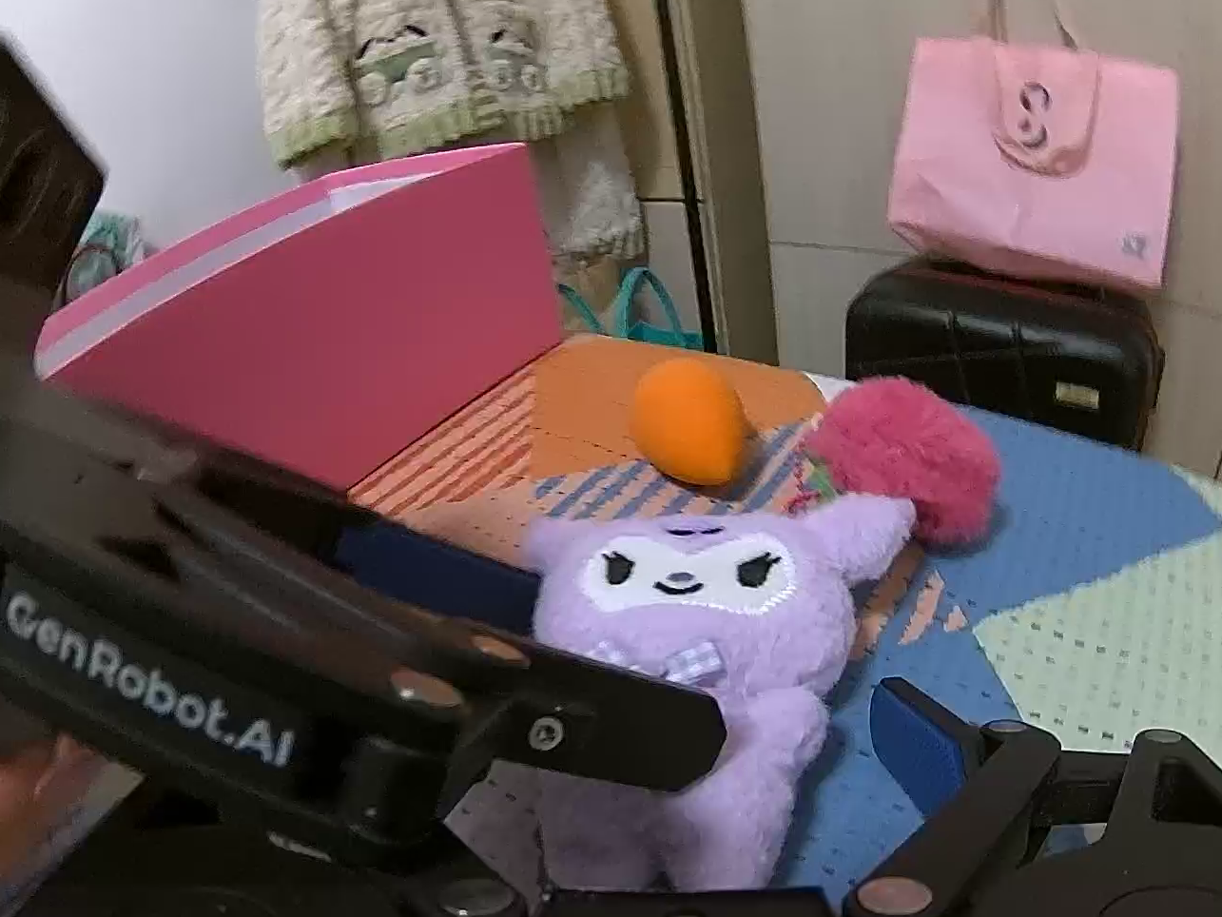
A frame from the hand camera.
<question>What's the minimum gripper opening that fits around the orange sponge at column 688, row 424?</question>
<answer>4.2 cm.</answer>
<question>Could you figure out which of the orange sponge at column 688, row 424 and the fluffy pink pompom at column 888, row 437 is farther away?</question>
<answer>The orange sponge.</answer>
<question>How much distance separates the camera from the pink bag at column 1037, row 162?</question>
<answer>61.5 cm.</answer>
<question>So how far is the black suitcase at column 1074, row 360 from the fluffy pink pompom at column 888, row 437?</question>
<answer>58.2 cm.</answer>
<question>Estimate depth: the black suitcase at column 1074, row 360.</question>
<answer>62.9 cm.</answer>
